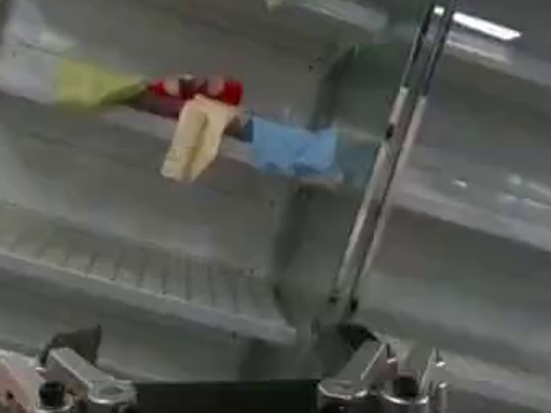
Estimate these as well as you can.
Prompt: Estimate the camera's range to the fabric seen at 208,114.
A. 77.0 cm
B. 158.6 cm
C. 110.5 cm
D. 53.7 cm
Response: C

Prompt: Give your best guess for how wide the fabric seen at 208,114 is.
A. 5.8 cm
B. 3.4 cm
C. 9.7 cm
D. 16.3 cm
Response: C

